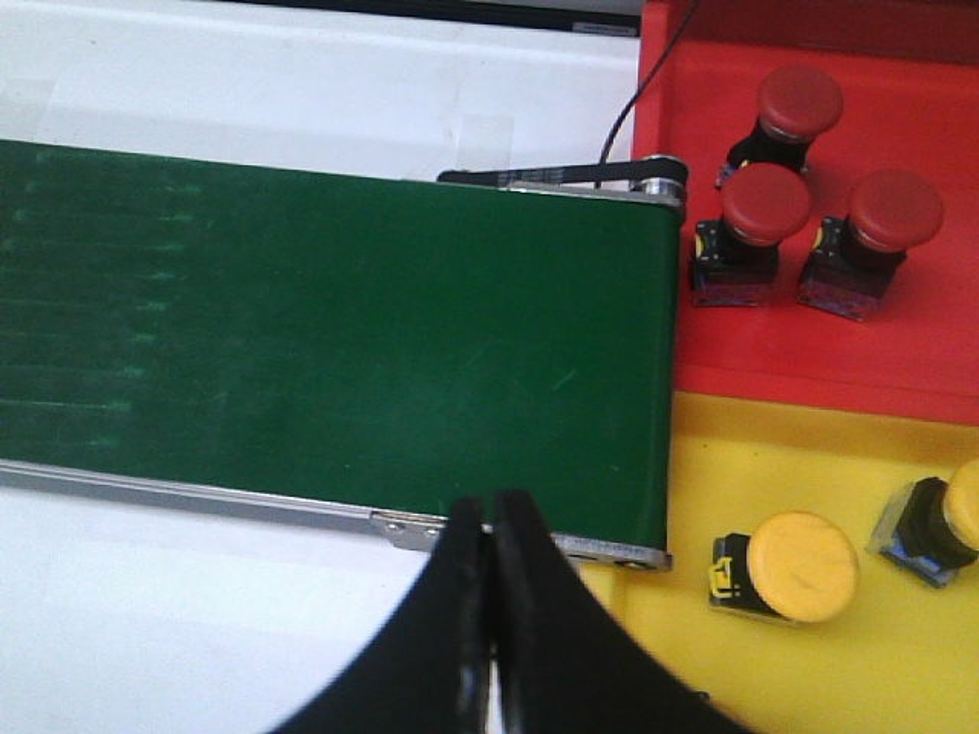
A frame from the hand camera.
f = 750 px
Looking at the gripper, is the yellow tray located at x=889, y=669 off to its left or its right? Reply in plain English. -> Going by the photo, right.
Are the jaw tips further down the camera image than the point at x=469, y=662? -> No.
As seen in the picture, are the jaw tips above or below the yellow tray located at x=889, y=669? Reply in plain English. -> In the picture, the jaw tips are above the yellow tray located at x=889, y=669.
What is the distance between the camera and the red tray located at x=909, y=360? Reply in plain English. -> 37.2 cm or so.
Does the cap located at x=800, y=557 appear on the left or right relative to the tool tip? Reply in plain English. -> right
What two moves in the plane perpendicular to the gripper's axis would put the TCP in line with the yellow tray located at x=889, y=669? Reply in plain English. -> It's 16.6 cm right and 16.6 cm down in the gripper's frame.
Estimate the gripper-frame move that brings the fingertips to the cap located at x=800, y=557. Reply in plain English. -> The TCP reaches the cap located at x=800, y=557 after a tool-frame translation of 10.7 cm right, 9.0 cm down and 12.6 cm forward.
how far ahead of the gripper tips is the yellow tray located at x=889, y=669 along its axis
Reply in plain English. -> About 15.5 cm along the axis.
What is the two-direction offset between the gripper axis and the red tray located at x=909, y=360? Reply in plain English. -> To line the gripper up with the red tray located at x=909, y=360 in its own frame, it should move 20.3 cm right and 6.4 cm down.
